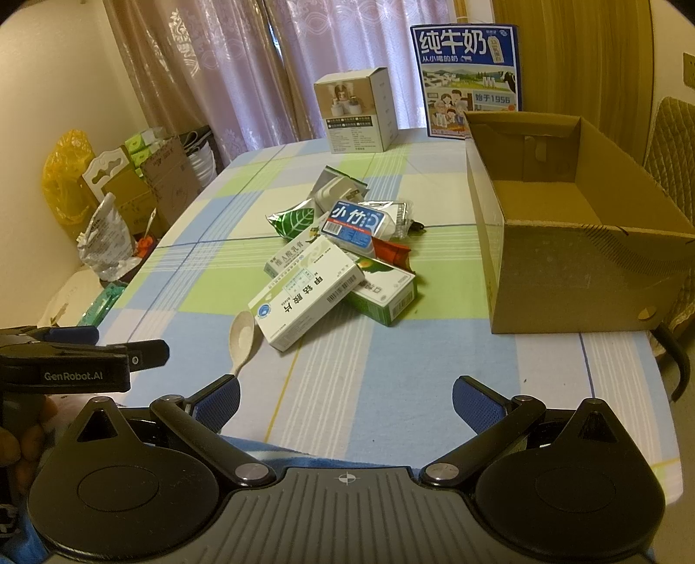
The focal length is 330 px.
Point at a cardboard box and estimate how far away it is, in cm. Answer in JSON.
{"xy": [585, 243], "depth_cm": 19.8}
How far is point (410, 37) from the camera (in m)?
1.09
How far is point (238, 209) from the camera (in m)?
0.61
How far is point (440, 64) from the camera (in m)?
0.53
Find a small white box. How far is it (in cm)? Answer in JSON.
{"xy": [322, 275], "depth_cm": 33.5}
